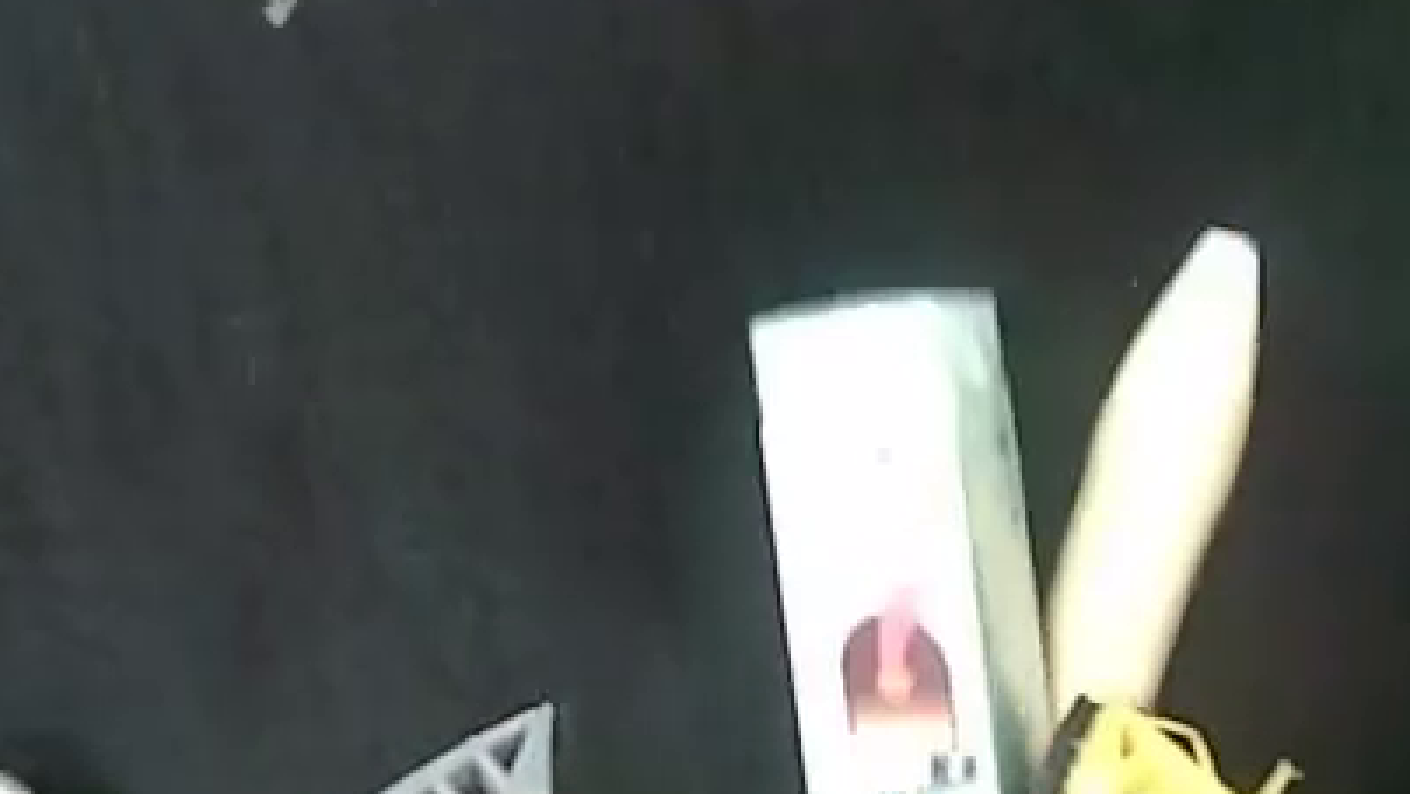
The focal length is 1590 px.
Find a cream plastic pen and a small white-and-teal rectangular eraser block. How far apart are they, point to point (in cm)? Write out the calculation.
Cream plastic pen: at (1152, 438), depth ~ 13.6 cm
Small white-and-teal rectangular eraser block: at (893, 631), depth ~ 13.1 cm
Difference across the image ~ 2.8 cm
Depth difference = 13.6 - 13.1 = 0.5 cm
Total distance = sqrt(difference across the image**2 + depth difference**2) = sqrt(2.8**2 + 0.5**2) = 2.8 cm
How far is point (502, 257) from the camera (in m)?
0.137
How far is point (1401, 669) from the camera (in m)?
0.140
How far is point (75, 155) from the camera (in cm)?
13.7
